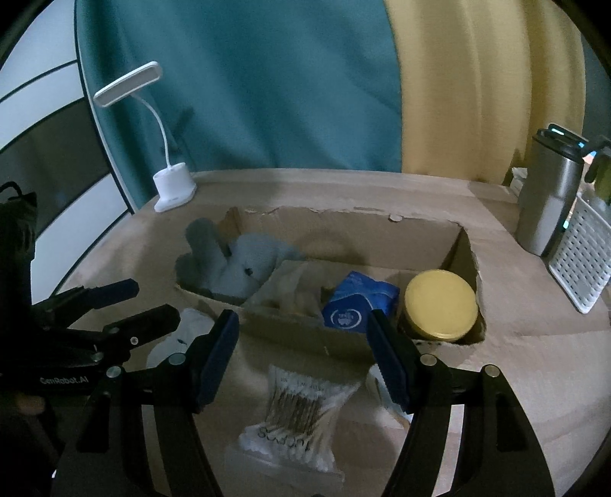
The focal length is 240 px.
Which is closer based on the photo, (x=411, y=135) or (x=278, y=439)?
(x=278, y=439)

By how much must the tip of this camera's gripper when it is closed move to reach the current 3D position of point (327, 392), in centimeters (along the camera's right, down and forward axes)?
(1.7, 6.2, 1.4)

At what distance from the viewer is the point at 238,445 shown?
13.7 centimetres

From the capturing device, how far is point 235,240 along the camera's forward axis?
256 mm

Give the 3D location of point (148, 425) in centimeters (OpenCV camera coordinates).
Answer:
(-15.1, 17.1, 14.5)

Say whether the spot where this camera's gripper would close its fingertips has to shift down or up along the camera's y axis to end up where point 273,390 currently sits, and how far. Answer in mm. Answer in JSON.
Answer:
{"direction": "down", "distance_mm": 66}

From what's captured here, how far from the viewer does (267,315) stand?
158 millimetres

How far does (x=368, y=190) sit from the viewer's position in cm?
40.1

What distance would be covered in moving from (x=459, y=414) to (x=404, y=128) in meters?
0.44

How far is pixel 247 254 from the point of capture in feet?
0.80

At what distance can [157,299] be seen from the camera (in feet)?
0.90

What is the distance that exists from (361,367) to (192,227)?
0.21 meters

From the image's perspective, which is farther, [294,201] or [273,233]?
[294,201]

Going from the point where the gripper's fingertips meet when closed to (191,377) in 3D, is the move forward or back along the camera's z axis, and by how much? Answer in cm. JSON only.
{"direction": "back", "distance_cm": 6.3}

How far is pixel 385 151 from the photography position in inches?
16.67

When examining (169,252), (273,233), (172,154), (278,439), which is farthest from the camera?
(172,154)

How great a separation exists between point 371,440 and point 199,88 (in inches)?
25.56

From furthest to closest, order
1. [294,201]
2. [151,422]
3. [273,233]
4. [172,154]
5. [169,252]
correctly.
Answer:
[172,154], [294,201], [169,252], [273,233], [151,422]

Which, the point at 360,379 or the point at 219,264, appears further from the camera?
the point at 219,264

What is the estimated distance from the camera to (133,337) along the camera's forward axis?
0.341 ft

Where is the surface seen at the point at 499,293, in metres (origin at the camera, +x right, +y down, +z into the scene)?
(0.220, 0.047, 0.192)

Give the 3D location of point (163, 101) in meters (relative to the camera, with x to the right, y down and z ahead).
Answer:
(-0.357, -0.382, 0.438)

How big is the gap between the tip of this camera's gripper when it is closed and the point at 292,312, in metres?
0.06

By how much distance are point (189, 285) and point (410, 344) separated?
0.20m

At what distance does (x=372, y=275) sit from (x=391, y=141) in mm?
302

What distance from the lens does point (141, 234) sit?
0.42 metres

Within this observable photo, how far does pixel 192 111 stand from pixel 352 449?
661 millimetres
